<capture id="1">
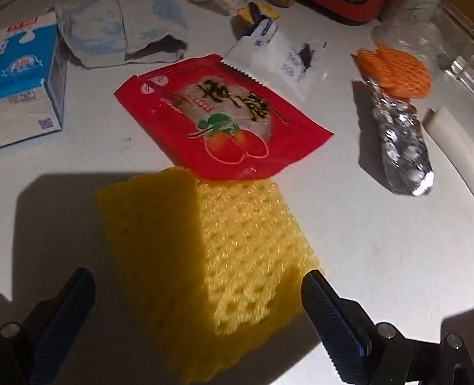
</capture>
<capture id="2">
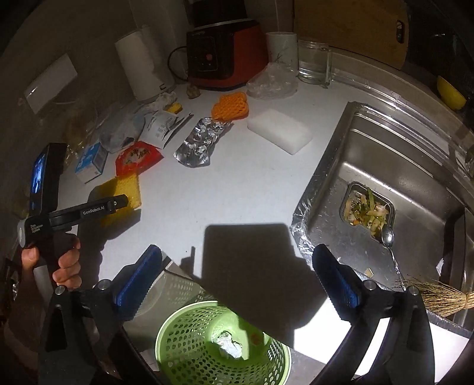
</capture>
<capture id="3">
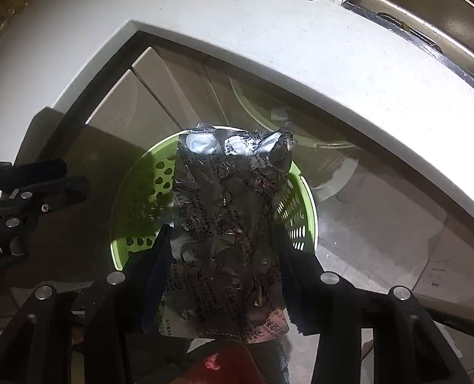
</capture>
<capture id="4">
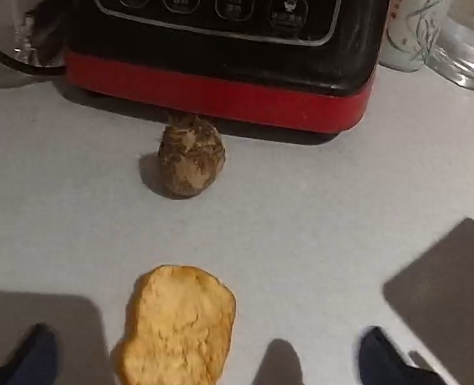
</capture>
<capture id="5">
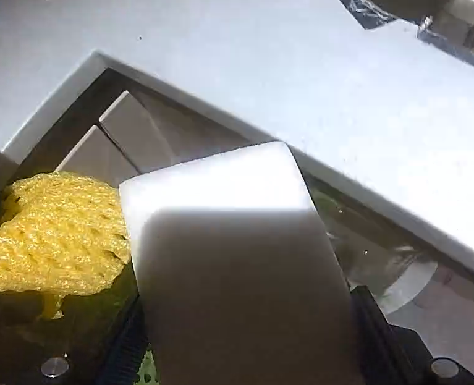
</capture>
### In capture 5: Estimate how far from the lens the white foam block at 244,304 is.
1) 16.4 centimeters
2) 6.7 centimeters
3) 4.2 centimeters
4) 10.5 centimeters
4)

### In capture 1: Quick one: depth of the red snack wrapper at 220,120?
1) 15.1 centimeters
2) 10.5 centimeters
1)

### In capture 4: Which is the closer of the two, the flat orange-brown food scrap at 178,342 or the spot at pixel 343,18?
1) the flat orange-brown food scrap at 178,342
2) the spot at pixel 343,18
1)

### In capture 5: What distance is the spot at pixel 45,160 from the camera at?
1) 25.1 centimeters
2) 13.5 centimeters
1)

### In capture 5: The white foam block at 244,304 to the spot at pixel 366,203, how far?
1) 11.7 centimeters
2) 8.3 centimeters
2)

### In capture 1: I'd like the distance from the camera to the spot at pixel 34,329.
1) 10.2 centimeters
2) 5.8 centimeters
2)

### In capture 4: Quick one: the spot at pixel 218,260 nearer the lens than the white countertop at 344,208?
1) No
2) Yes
2)

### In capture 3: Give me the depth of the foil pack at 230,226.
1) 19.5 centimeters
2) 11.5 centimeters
2)

